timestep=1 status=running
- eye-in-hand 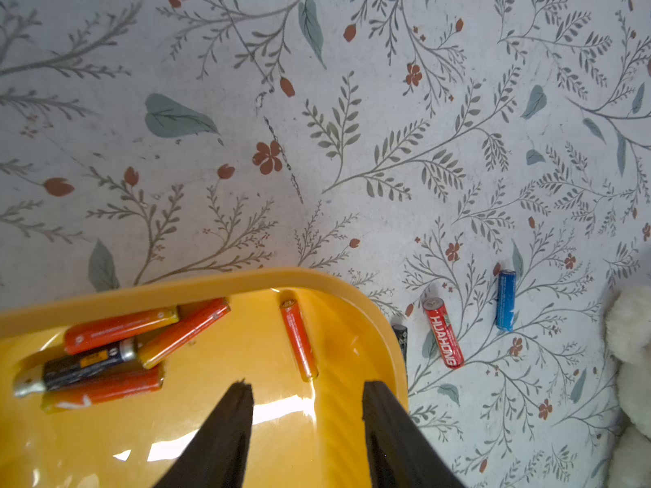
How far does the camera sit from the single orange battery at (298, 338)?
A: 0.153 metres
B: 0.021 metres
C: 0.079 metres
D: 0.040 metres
A
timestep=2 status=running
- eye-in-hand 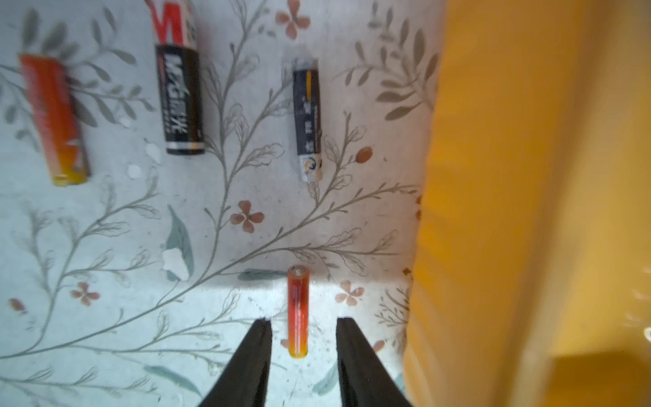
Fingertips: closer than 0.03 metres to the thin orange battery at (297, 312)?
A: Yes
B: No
A
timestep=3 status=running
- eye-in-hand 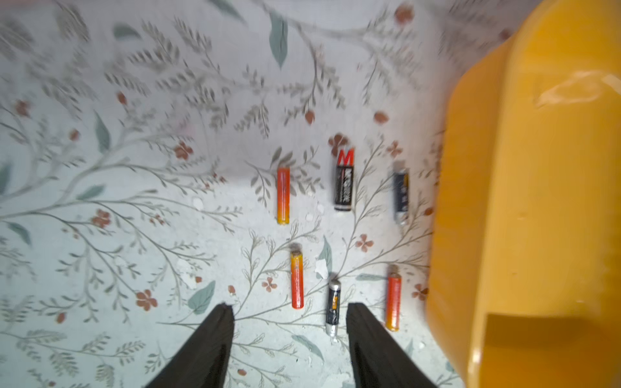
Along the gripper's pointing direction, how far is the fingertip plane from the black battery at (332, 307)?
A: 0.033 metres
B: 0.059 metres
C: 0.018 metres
B
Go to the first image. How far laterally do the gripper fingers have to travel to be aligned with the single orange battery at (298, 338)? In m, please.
0.009 metres left.
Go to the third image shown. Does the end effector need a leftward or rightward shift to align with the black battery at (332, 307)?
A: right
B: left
A
